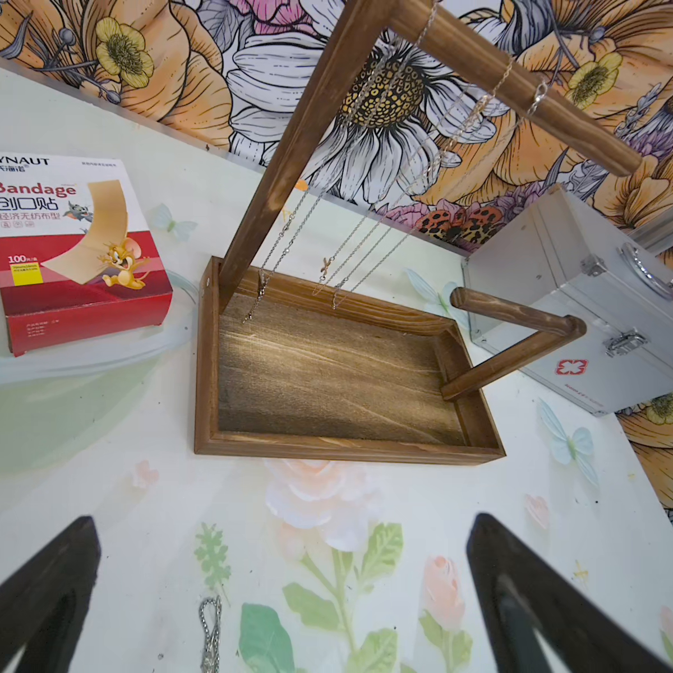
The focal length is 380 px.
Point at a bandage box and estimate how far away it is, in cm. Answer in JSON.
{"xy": [73, 250], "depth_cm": 25.9}
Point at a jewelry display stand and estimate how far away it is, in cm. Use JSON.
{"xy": [354, 382], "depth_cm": 37.6}
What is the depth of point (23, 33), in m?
0.383
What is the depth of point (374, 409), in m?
0.370
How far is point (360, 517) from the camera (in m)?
0.309
